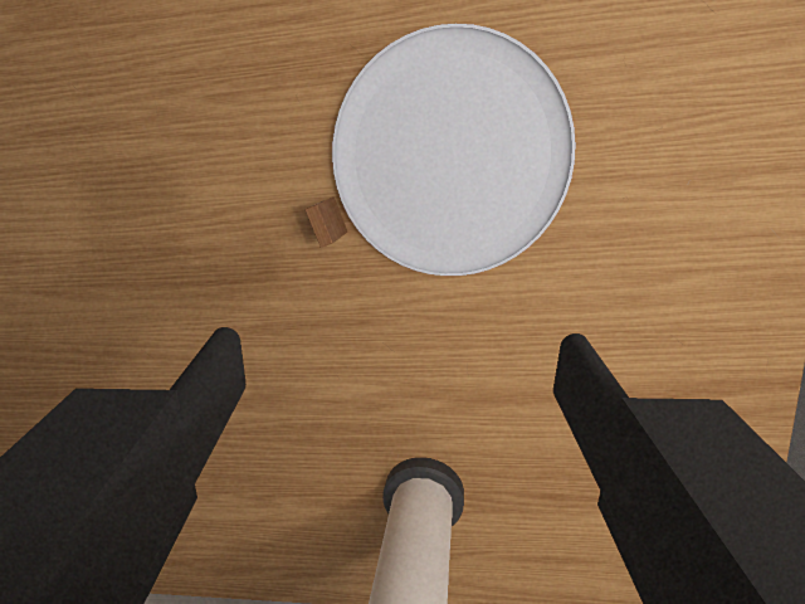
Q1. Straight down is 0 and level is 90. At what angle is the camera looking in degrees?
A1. 21°

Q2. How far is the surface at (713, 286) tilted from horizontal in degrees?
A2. 0°

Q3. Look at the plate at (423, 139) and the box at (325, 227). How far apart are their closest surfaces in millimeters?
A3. 10mm

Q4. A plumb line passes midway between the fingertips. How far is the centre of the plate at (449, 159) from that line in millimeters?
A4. 28mm

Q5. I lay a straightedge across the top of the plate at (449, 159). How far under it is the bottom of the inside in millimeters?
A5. 11mm

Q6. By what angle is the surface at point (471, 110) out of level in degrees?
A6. 0°

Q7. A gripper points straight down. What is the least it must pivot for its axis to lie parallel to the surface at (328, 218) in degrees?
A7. 1°

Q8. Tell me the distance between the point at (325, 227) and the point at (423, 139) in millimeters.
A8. 117mm

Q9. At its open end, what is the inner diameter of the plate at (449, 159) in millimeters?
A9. 204mm

